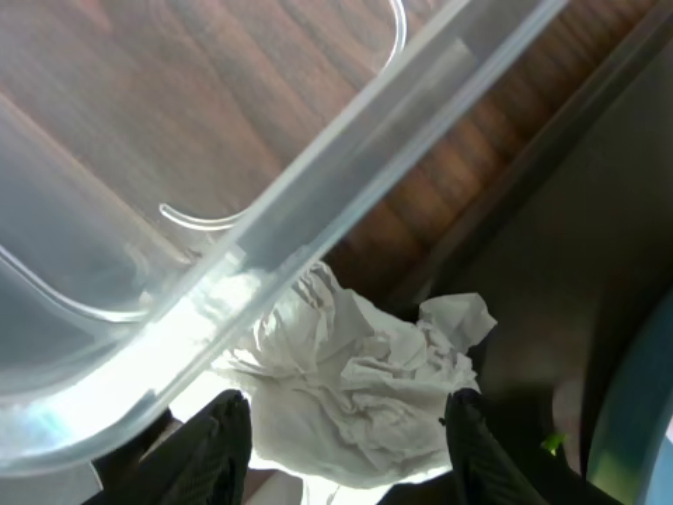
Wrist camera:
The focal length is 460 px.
what depth is the spot at pixel (30,25) at
Use cm.
Roughly 13.8 centimeters from the viewpoint.
Could you work out the distance between the spot at pixel (546,279) and the spot at pixel (638,51)? Use cm.
8.0 centimeters or so.
Give me the range from the camera to the spot at pixel (638,51). Use cm.
14.5 centimeters from the camera.
For this image, is the spot at pixel (583,149) less than 7 centimeters away from the camera? Write 1 for yes and 0 for no.
0
What distance separates the spot at pixel (494,316) from the camera? Use cm.
About 14.6 centimeters from the camera.
Measure the spot at pixel (454,32) to the spot at pixel (494,316), straight line. Use cm.
Looks like 9.1 centimeters.
What's the depth to the spot at pixel (546,279)? Use cm.
The spot at pixel (546,279) sits about 14.6 centimeters away.
